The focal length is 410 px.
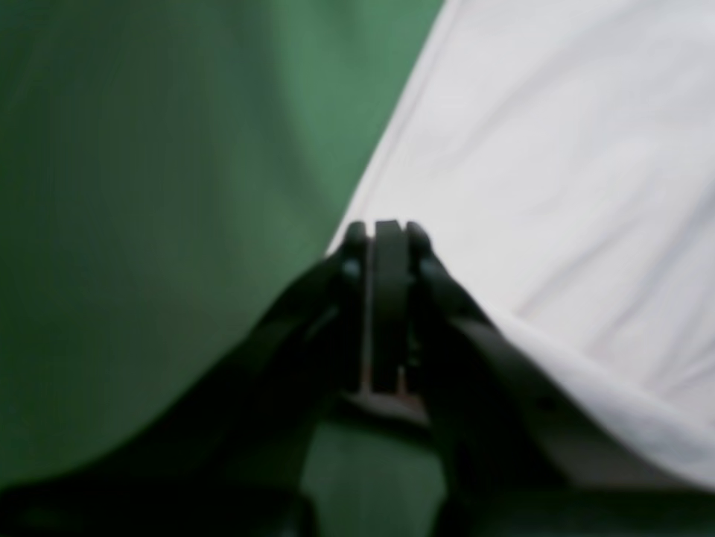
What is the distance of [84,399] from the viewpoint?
0.557 ft

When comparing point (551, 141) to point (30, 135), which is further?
point (551, 141)

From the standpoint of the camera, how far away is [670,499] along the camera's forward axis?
0.125ft

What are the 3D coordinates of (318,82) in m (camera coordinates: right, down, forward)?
(-0.019, -0.093, 0.205)

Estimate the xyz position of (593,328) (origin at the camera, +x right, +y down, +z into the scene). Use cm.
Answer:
(13.7, 3.5, 22.8)

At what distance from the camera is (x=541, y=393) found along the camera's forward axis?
0.063 meters

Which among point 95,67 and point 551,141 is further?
point 551,141

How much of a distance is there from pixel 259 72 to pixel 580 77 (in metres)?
0.189

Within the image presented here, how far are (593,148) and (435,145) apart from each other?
0.108 metres

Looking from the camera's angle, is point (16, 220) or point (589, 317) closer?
point (16, 220)

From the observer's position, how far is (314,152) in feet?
0.659

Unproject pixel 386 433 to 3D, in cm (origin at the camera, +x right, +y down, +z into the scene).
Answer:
(1.4, 7.9, 19.3)

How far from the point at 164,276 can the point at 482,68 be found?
196 millimetres

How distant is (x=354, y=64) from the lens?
0.688 ft

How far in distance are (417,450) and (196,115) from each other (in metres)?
0.190

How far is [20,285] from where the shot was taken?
0.552 feet

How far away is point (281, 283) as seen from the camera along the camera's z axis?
7.55 inches

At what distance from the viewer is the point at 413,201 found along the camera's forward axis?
0.205 meters

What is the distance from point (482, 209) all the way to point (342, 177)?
7.7cm

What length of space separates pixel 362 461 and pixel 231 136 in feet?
0.540

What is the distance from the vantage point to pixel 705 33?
0.279 metres
